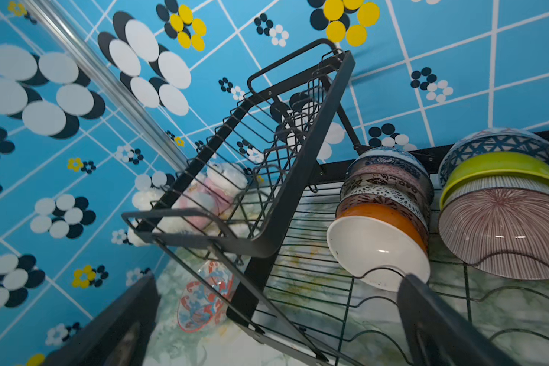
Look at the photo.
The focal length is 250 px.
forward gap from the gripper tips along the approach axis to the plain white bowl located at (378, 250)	181 mm.
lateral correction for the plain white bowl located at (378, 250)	143 mm right.
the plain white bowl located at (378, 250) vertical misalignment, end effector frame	176 mm down.
